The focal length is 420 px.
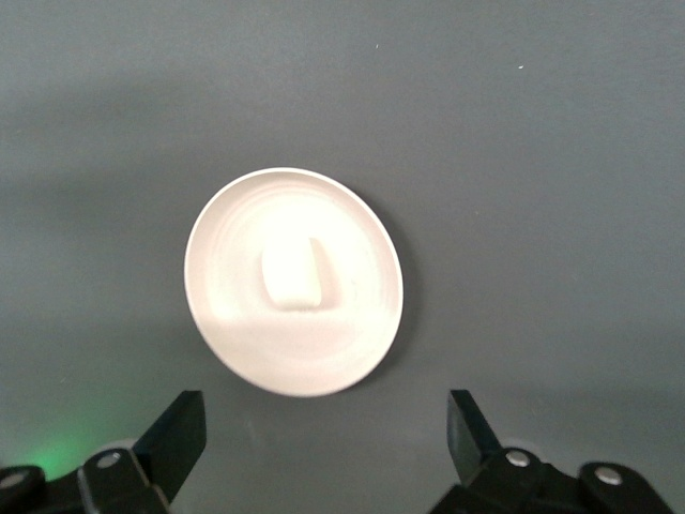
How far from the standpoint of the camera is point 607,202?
29.6 centimetres

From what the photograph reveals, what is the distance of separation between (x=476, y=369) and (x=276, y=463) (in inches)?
8.58

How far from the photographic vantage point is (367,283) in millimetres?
336

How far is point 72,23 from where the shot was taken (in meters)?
0.374

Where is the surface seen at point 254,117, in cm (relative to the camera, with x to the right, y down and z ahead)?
(-7.7, -11.9, 34.9)

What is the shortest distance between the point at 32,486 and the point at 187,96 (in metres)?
0.333

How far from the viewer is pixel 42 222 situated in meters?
0.424

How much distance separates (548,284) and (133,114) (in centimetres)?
38.6

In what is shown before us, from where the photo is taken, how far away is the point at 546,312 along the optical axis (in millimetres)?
319

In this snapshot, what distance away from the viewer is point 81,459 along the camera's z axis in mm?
471

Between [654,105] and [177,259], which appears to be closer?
[654,105]

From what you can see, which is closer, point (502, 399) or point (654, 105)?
point (654, 105)

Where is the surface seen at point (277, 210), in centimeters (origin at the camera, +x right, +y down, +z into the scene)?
(-5.8, -4.1, 35.4)

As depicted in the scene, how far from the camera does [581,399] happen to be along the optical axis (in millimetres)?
324

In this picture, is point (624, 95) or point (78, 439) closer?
point (624, 95)

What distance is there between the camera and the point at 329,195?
33.6 cm

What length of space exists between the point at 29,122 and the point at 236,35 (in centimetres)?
23.6

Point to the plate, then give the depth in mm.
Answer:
[246, 343], 381 mm
